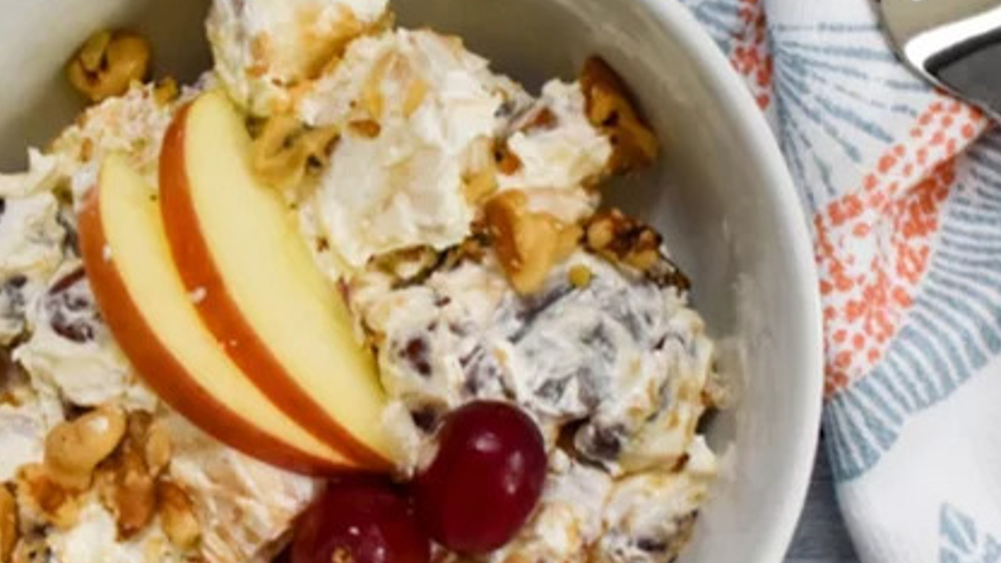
Along its longest axis, the apple slice with red skin @ (265, 282) measures 0.060 meters.
Side to side, the width of the red grape @ (482, 477) is about 0.022 meters.
The apple slice with red skin @ (265, 282) has a width of 0.019 meters.
Seen from the camera, the white ceramic bowl @ (25, 99) lies at a depth of 0.496 meters.
